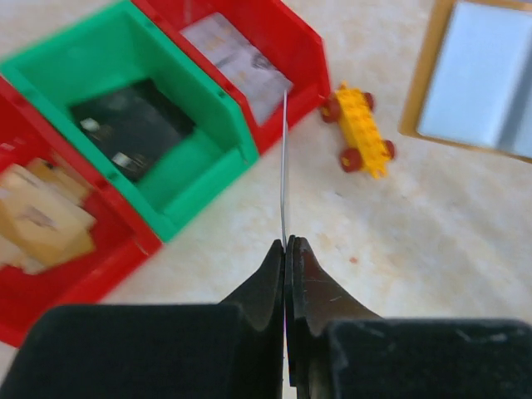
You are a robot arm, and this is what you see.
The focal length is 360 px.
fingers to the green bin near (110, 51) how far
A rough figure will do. The fingertips are 12 inches from the green bin.
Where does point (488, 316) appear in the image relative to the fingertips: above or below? In the image, point (488, 316) is below the fingertips.
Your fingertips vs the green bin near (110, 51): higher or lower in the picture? The fingertips are lower in the picture.
